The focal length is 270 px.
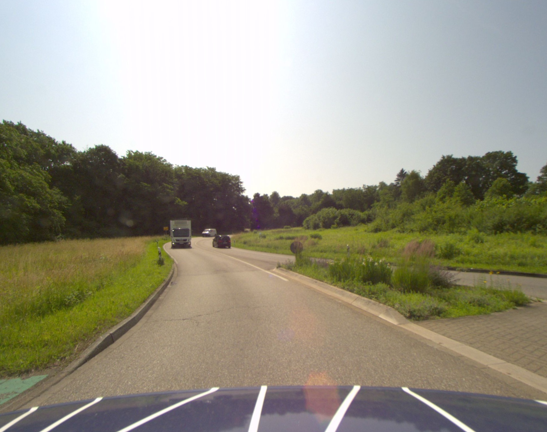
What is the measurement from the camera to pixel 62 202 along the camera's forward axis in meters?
49.9

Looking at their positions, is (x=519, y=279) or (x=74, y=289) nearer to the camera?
(x=74, y=289)

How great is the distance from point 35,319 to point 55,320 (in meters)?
0.32

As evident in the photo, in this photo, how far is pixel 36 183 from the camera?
123ft

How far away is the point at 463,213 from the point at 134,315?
1227 inches

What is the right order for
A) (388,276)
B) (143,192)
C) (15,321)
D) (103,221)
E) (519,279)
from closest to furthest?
(15,321), (388,276), (519,279), (103,221), (143,192)

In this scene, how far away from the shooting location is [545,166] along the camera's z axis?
75.4m

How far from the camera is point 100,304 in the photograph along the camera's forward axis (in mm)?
6748

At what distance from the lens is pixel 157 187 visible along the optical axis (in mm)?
69067

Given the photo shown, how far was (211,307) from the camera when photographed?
21.8 feet

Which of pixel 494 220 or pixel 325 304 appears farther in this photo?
pixel 494 220

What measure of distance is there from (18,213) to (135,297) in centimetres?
4091

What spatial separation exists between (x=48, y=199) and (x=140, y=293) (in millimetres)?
49526

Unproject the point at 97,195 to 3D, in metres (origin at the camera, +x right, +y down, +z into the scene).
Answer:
(-39.50, -4.47, 61.19)

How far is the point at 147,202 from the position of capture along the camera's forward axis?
218 feet

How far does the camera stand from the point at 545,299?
22.0 feet

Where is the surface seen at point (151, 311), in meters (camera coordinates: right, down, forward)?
(-3.03, 2.38, 6.47)

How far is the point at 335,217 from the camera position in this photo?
5325 cm

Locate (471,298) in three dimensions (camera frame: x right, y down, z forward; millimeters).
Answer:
(4511, 1895, 6241)

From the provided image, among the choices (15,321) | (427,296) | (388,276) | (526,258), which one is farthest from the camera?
(526,258)

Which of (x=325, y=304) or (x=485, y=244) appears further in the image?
(x=485, y=244)

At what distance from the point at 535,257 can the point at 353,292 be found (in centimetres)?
1083

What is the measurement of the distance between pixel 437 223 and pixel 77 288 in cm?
2956
